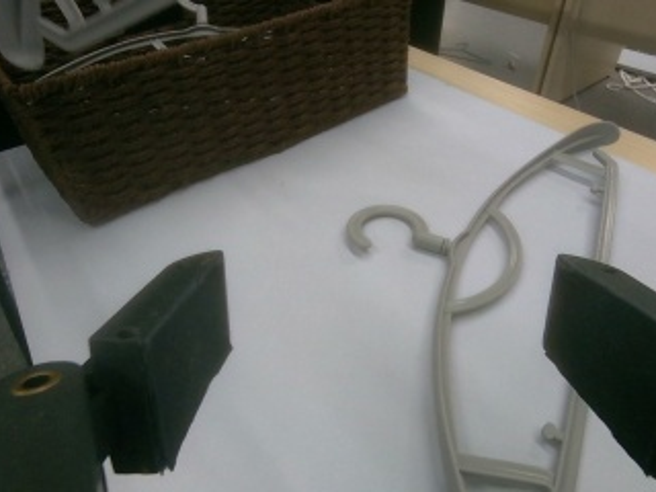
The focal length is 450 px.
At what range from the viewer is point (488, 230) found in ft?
1.162

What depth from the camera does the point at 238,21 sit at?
61.7 cm

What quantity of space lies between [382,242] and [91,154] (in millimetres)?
238

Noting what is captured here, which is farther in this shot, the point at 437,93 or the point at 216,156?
the point at 437,93

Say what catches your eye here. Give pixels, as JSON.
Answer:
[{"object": "hanger", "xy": [474, 267]}]

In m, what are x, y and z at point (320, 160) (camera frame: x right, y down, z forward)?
(-0.007, -0.084, 0.440)

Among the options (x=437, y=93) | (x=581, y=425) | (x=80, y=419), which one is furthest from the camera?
(x=437, y=93)

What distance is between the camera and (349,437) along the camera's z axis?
0.800 ft

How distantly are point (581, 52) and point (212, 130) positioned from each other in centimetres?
188.9

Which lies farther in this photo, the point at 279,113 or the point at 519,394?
the point at 279,113

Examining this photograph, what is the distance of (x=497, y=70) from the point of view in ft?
6.850

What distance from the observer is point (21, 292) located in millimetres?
338

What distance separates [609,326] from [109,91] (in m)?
0.360

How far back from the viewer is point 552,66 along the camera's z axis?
170.7 cm

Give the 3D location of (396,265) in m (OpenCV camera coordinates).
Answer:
(0.052, 0.015, 0.334)

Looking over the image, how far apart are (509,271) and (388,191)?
0.131 metres

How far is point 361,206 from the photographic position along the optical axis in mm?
386

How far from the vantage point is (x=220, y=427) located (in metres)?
0.254
